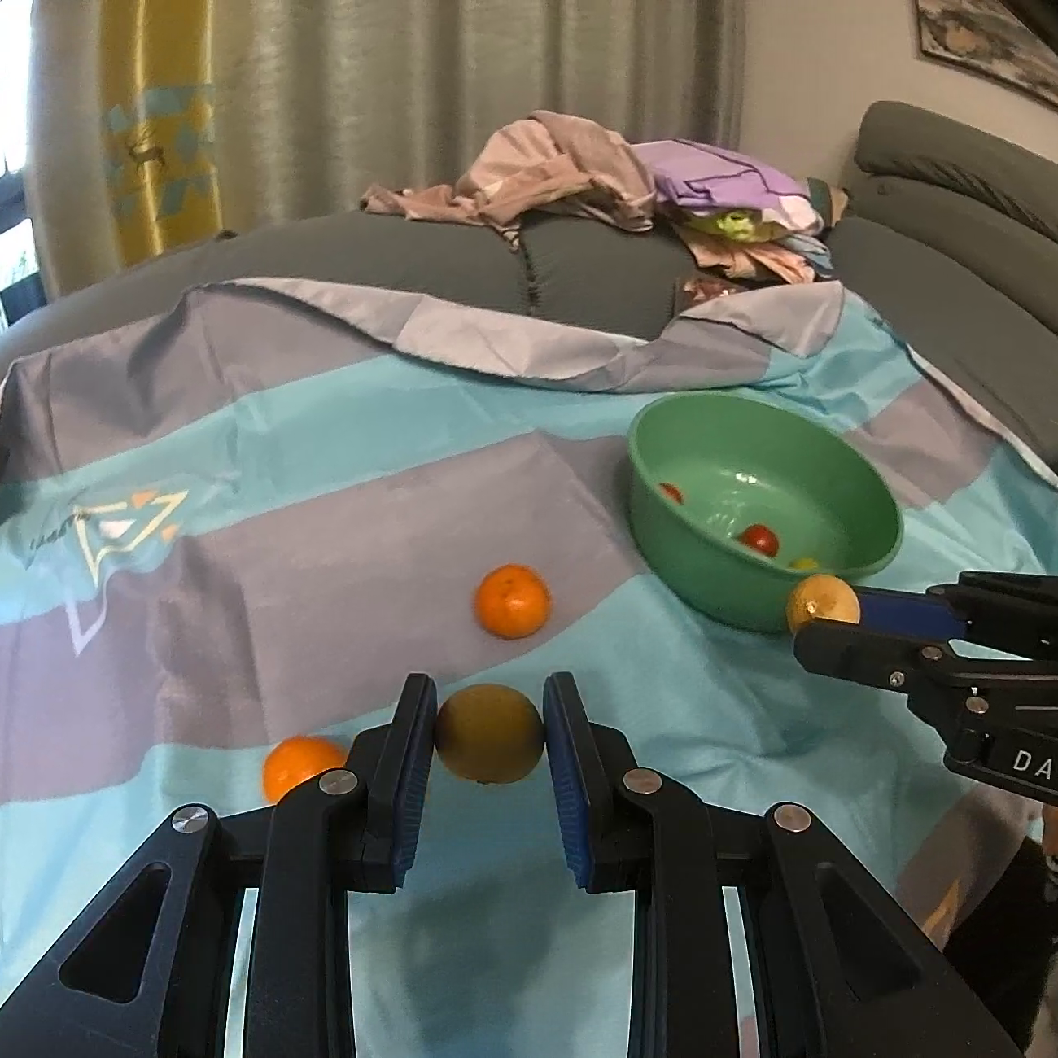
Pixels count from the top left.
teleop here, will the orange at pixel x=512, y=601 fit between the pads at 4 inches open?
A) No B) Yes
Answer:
B
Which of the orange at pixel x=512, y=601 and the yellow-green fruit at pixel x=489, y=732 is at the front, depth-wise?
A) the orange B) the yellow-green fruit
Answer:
B
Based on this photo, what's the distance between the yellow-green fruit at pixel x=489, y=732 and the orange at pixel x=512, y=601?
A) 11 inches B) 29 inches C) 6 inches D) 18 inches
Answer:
C
